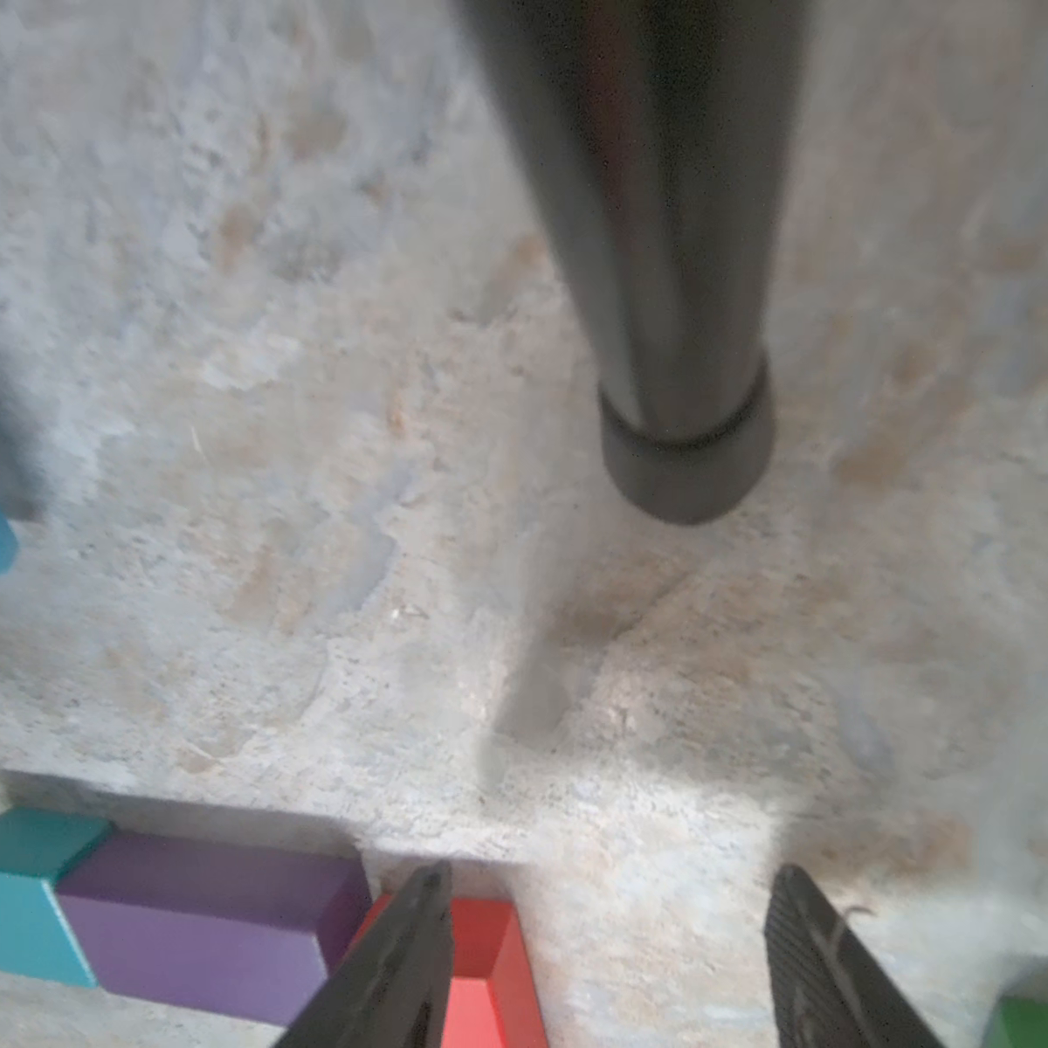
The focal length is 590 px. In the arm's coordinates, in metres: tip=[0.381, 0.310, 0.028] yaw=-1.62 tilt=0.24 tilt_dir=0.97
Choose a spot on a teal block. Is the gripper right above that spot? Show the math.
Teal block: pixel (3, 867)
Where the gripper would land: (624, 827)
Error right in the picture: about -0.125 m
Error up in the picture: about -0.019 m
Picture right, in the arm's axes = (cos(yaw), sin(yaw)) = (cos(-1.62), sin(-1.62)) = (-0.049, -0.999)
Picture up, in the arm's axes = (-sin(yaw), cos(yaw)) = (0.999, -0.049)
Move = error right * picture right + error up * picture up = -0.125 * (-0.049, -0.999) + (-0.019) * (0.999, -0.049) = (-0.013, 0.126) m
New position = tip + move = (0.381, 0.310) + (-0.013, 0.126) = (0.368, 0.436) m
Length of the move = sqrt((-0.013)^2 + 0.126^2) = 0.127 m
Lined up (within 0.02 m)? 0.127 >= 0.02, so no
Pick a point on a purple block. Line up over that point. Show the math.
Purple block: pixel (207, 926)
Where the gripper would land: (624, 827)
Error right in the picture: about -0.076 m
Error up in the picture: about -0.021 m
Picture right, in the arm's axes = (cos(yaw), sin(yaw)) = (cos(-1.62), sin(-1.62)) = (-0.049, -0.999)
Picture up, in the arm's axes = (-sin(yaw), cos(yaw)) = (0.999, -0.049)
Move = error right * picture right + error up * picture up = -0.076 * (-0.049, -0.999) + (-0.021) * (0.999, -0.049) = (-0.017, 0.077) m
New position = tip + move = (0.381, 0.310) + (-0.017, 0.077) = (0.364, 0.387) m
Length of the move = sqrt((-0.017)^2 + 0.077^2) = 0.079 m
Already lined up (within 0.02 m)? 0.079 >= 0.02, so no
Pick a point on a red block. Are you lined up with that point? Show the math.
Red block: pixel (492, 1016)
Where the gripper would land: (624, 827)
Error right in the picture: about -0.020 m
Error up in the picture: about -0.028 m
Picture right, in the arm's axes = (cos(yaw), sin(yaw)) = (cos(-1.62), sin(-1.62)) = (-0.049, -0.999)
Picture up, in the arm's axes = (-sin(yaw), cos(yaw)) = (0.999, -0.049)
Move = error right * picture right + error up * picture up = -0.020 * (-0.049, -0.999) + (-0.028) * (0.999, -0.049) = (-0.027, 0.021) m
New position = tip + move = (0.381, 0.310) + (-0.027, 0.021) = (0.354, 0.331) m
Length of the move = sqrt((-0.027)^2 + 0.021^2) = 0.034 m
Lined up (within 0.02 m)? 0.034 >= 0.02, so no
